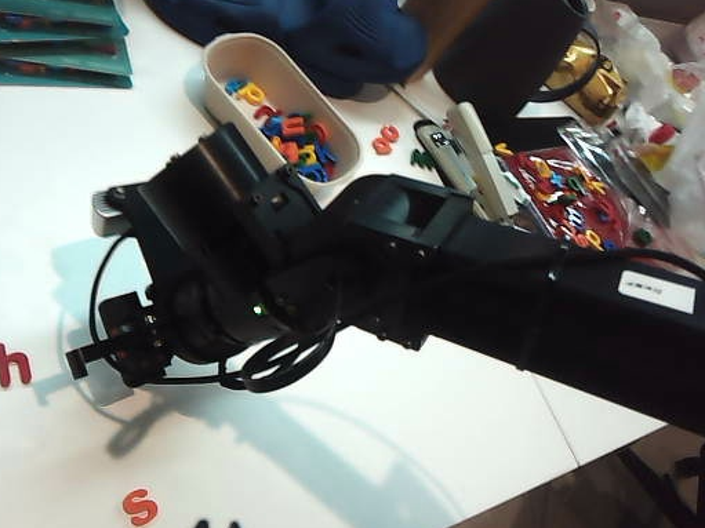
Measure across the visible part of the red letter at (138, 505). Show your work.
Real size ≈ 2.4 cm
Edges: (130, 492), (148, 521)
Size in the image = √((148 - 130)² + (521 - 492)²) = 34 px
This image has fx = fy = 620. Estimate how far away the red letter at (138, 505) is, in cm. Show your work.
Distance = focal length × real size / size in the image = 620 × 2.4 / 34 = 43.8 cm
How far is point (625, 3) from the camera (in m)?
1.137
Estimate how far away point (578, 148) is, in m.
0.937
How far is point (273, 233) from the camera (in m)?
0.294
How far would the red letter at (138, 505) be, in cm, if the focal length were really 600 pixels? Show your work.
Distance = focal length × real size / size in the image = 600 × 2.4 / 34 = 42.4 cm
